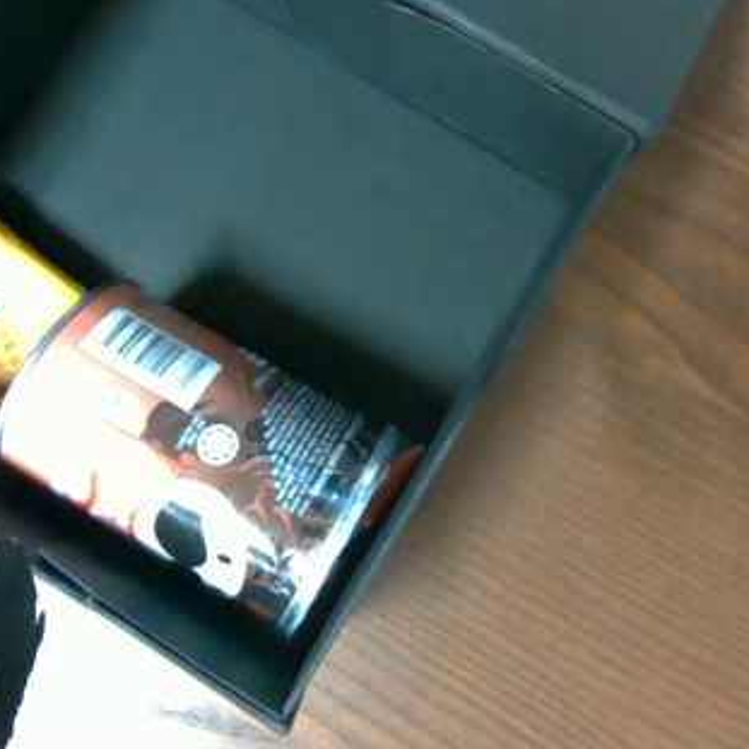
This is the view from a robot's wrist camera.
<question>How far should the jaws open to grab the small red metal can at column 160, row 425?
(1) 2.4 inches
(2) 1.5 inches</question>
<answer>(1)</answer>
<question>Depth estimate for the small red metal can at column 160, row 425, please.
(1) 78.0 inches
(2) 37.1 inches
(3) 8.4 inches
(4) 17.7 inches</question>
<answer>(3)</answer>
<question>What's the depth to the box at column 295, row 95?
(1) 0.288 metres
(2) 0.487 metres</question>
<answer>(1)</answer>
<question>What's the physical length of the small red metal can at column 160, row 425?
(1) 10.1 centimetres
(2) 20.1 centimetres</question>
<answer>(1)</answer>
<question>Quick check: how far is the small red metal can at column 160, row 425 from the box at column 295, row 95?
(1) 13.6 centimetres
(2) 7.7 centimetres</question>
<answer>(1)</answer>
